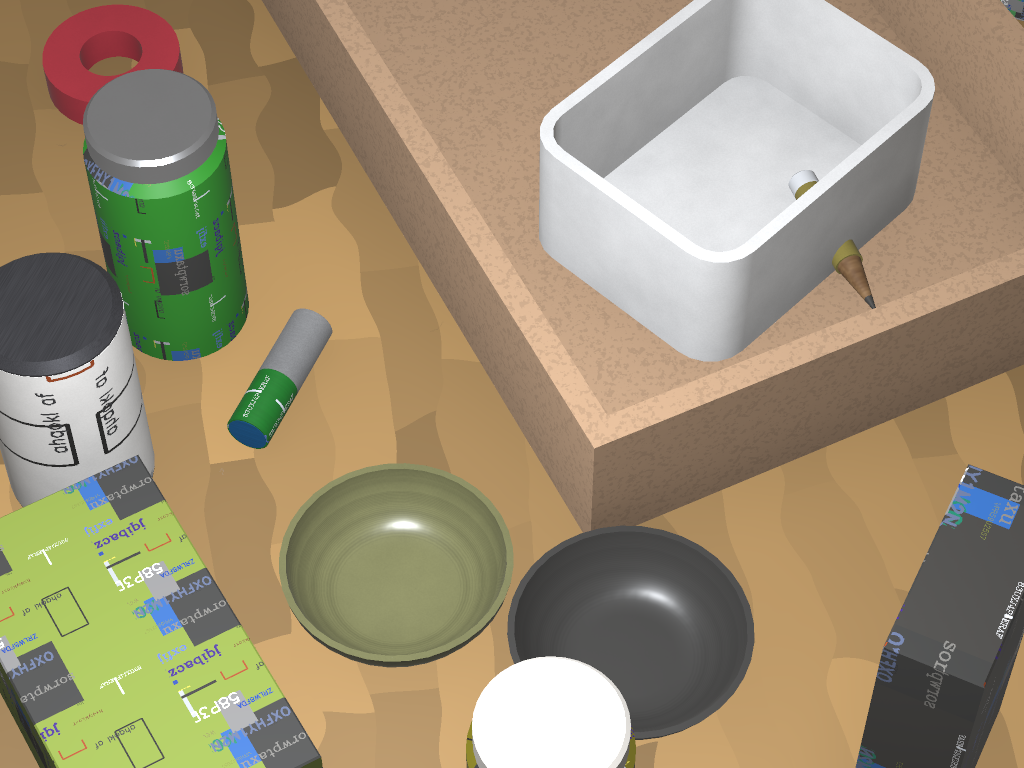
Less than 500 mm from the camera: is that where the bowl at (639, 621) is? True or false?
False
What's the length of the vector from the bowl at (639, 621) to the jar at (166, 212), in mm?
273 mm
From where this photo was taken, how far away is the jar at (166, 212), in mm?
1086 mm
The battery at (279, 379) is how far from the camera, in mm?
1147 mm
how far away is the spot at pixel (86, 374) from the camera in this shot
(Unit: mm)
1036 mm
